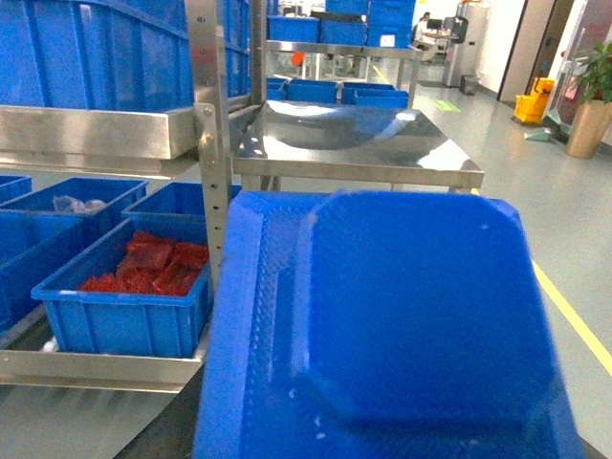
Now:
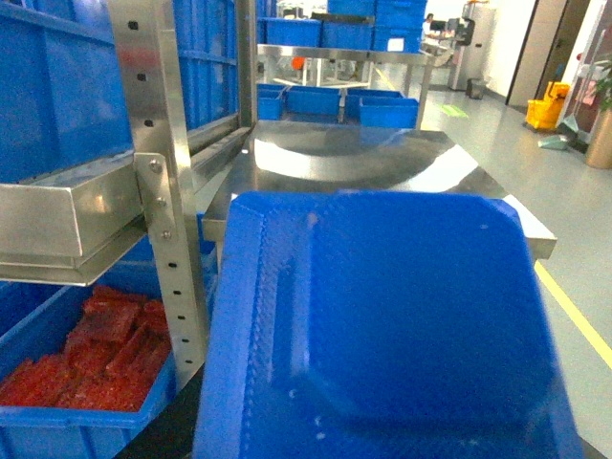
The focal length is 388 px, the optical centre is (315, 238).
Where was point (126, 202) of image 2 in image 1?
[188, 135]
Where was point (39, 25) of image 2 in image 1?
[138, 18]
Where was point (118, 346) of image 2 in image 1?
[158, 272]
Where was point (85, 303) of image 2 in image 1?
[128, 244]
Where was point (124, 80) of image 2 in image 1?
[191, 55]
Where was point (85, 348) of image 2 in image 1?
[133, 272]
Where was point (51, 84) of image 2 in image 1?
[142, 58]
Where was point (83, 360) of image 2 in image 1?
[134, 279]
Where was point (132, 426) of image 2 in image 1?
[182, 305]
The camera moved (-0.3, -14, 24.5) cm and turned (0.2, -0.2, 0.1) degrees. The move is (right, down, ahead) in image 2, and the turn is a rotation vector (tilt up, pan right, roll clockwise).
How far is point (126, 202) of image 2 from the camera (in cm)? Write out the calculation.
In image 1: (188, 135)
Lens distortion: small
Corrected for the turn = (188, 135) rotated by (-0.2, 0.2, -0.1) degrees = (189, 137)
Shift in y = 137 - 202 = -65 px
Pixels from centre = 137 - 238 = -101 px
Depth = (focal length * move down - pixels from centre * move ahead) / shift = (388 * (-14) - (-101) * 24.5) / (-65) = (-5432 - (-2474.5)) / (-65) = -2957.5 / (-65) = 45.5 cm
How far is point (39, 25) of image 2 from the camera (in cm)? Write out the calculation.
In image 1: (138, 18)
Lens distortion: small
Corrected for the turn = (138, 18) rotated by (-0.2, 0.2, -0.1) degrees = (140, 20)
Shift in x = 140 - 39 = 101 px
Pixels from centre = 140 - 315 = -175 px
Depth = (focal length * move right - pixels from centre * move ahead) / shift = (388 * (-0.3) - (-175) * 24.5) / 101 = (-116.4 - (-4287.5)) / 101 = 4171.1 / 101 = 41.3 cm
